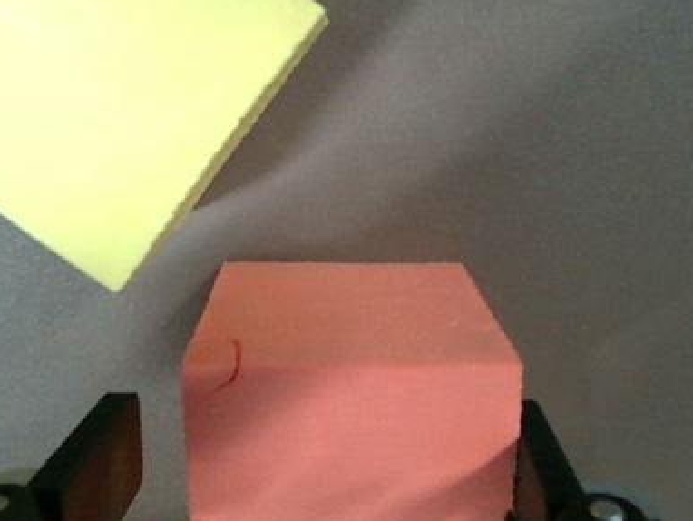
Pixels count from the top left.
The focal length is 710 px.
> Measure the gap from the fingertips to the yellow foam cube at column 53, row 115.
3.8 in.
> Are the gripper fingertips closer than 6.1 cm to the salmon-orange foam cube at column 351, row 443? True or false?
True.
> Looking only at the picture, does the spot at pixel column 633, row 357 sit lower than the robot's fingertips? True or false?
False.
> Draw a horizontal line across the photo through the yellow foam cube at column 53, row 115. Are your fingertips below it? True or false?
True.
